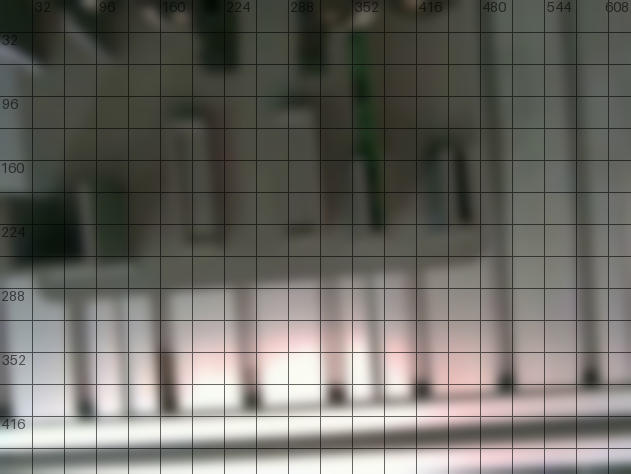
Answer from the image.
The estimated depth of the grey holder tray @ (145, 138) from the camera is 22.4 cm.
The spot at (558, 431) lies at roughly 23.5 cm from the camera.
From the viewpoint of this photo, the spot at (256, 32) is 22.5 cm away.
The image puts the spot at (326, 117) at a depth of 22.5 cm.
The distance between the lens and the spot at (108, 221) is 20.1 cm.
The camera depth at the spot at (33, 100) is 22.3 cm.
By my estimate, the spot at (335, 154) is 22.5 cm from the camera.
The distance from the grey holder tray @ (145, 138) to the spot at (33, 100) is 5.5 cm.
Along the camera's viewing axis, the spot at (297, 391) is 23.3 cm out.
